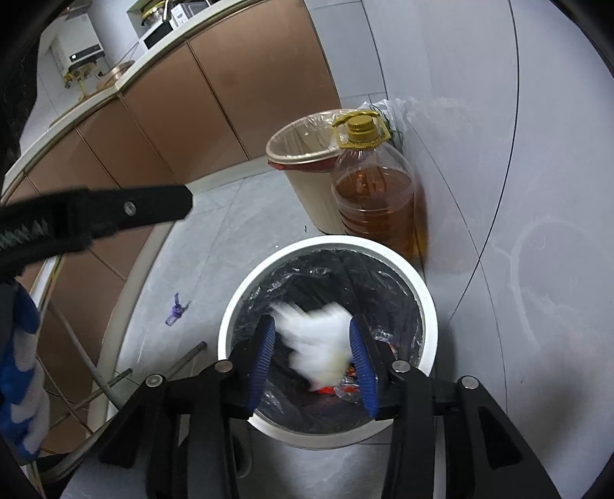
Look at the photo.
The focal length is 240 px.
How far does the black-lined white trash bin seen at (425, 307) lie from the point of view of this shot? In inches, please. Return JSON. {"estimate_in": 8.3}
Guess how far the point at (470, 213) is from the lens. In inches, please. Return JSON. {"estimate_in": 7.6}
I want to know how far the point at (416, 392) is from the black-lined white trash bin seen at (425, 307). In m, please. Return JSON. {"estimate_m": 0.168}
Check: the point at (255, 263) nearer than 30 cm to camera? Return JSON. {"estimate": false}
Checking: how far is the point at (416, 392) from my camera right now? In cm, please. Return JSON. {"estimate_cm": 6.3}
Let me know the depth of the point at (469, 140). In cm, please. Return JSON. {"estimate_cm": 15.2}
